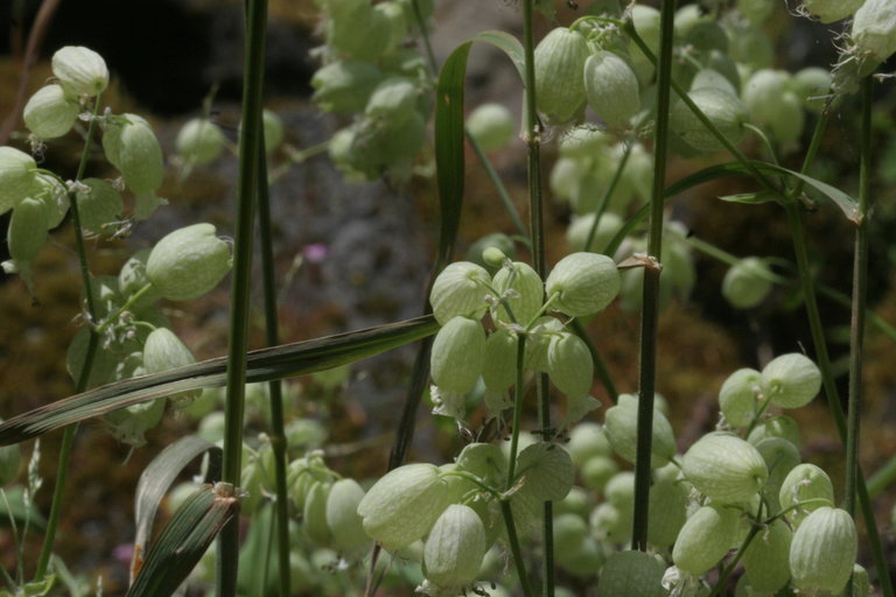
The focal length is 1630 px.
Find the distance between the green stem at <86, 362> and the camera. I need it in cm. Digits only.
29.4
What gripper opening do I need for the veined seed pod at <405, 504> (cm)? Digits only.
1.1
